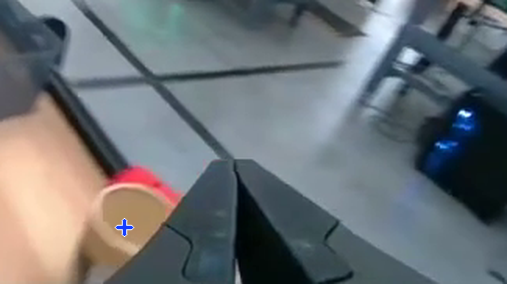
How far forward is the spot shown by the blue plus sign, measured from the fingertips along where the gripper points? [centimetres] 18.2
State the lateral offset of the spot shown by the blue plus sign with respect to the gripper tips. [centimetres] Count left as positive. 4.7
